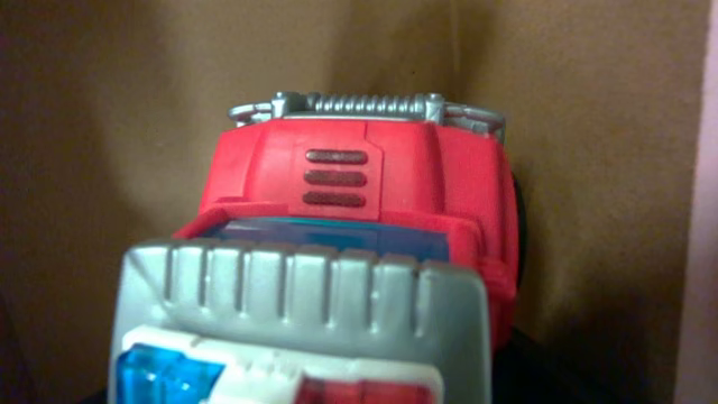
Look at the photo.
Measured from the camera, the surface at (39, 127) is 13.0 cm away.
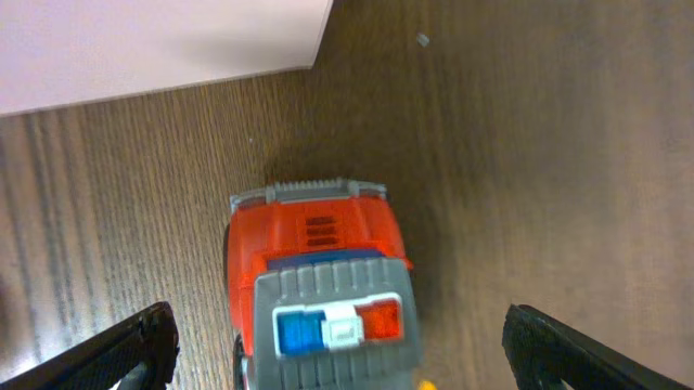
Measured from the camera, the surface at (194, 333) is 14.3 cm away.
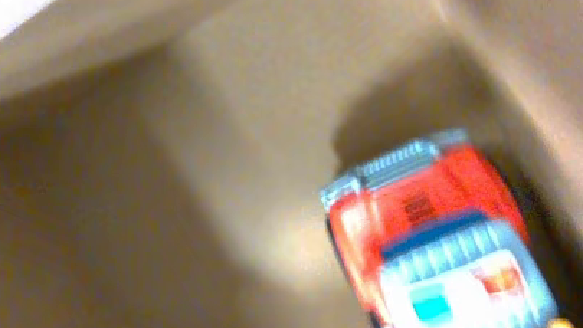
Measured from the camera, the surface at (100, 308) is 21.0 cm away.
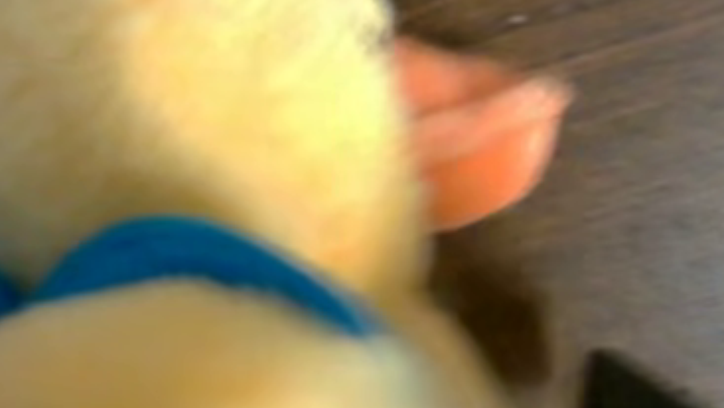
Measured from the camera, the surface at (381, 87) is 8.3 cm away.
